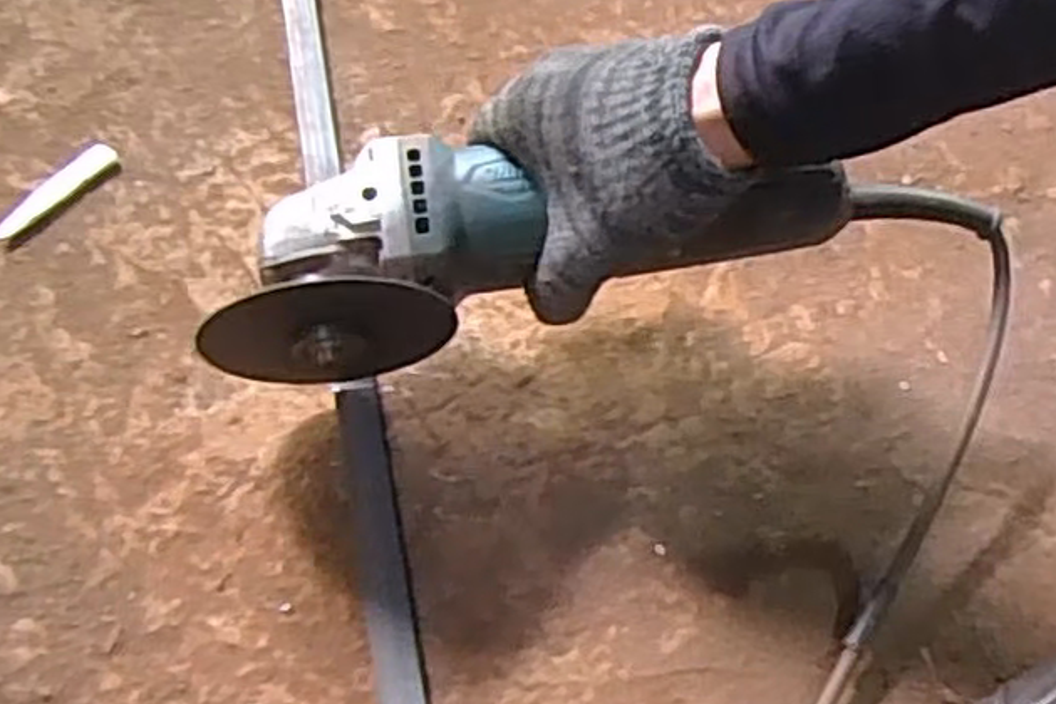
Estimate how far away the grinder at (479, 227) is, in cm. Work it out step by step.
Edge pixels: (201, 356), (836, 169)
True span ≈ 28.3 cm
Apparent span = sqrt((836 - 201)^2 + (356 - 169)^2) = 662 px
Focal length ≈ 1130 px
Depth = focal length * true span / apparent span = 1130 * 28.3 / 662 = 48.3 cm
